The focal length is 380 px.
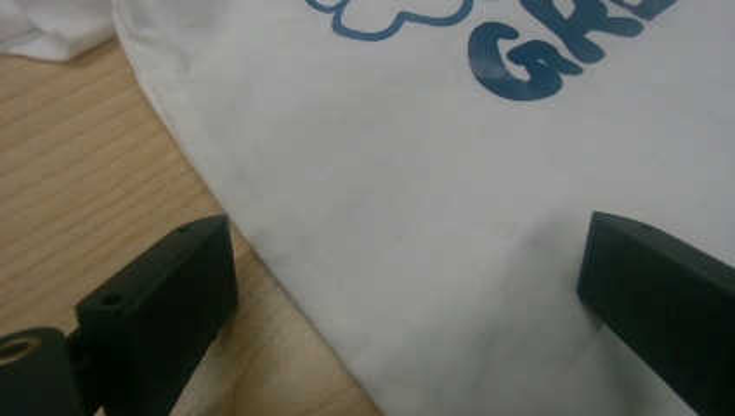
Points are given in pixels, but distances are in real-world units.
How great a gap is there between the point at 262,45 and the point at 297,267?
87mm

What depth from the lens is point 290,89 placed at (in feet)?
0.425

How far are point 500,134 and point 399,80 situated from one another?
4.1cm

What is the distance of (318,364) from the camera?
0.301 feet

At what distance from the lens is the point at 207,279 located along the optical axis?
0.075m

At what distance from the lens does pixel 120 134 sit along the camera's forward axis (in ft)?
0.398

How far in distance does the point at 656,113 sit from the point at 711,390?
0.089m

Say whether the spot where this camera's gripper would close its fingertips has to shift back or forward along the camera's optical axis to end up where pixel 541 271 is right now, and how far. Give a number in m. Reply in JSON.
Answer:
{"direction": "back", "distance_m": 0.022}

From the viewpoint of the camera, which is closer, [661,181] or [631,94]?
[661,181]

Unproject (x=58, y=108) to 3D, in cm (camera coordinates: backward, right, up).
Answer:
(-12.6, -10.5, 3.4)

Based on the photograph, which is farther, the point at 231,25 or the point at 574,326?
the point at 231,25

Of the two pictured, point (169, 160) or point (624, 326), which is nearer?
point (624, 326)

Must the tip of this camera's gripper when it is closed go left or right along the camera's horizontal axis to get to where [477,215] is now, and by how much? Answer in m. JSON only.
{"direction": "right", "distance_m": 0.019}

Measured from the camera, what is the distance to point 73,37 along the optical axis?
141mm

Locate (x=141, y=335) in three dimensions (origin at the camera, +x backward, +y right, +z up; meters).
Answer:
(-0.057, -0.035, -0.020)

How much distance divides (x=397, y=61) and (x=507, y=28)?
47 mm

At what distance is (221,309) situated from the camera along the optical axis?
0.084 m

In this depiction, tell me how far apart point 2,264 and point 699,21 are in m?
0.248

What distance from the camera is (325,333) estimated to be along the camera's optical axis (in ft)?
0.315

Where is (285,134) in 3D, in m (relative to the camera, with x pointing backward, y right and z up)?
(-0.121, -0.027, 0.024)

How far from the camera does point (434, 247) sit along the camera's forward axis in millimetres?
94

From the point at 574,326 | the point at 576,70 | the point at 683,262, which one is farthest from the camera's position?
the point at 576,70

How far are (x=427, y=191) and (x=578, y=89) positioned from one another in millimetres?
78

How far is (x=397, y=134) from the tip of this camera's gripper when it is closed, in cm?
3.3

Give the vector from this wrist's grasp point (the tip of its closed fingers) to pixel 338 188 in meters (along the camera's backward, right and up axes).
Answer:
(0.000, -0.018, 0.013)

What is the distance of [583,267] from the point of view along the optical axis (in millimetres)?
88

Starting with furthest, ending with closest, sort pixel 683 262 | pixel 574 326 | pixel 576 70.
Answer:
pixel 576 70, pixel 574 326, pixel 683 262
